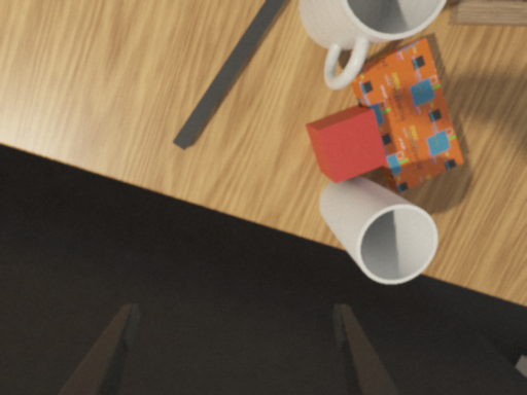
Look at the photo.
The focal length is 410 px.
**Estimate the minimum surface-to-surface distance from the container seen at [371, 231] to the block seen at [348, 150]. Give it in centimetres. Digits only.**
1

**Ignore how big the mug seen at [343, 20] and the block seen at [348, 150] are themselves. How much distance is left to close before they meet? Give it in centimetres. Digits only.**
3

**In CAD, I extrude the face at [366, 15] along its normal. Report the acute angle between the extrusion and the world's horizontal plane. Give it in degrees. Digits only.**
90

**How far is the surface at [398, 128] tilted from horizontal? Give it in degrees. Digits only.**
0

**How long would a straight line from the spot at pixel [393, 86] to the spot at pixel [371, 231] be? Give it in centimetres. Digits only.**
14

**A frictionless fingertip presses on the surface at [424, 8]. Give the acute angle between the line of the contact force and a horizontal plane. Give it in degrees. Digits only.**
0

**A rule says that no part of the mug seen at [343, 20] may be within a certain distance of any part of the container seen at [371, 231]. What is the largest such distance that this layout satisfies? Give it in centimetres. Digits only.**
9

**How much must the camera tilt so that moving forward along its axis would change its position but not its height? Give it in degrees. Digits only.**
72

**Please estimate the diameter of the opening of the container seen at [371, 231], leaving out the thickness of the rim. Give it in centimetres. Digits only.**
6

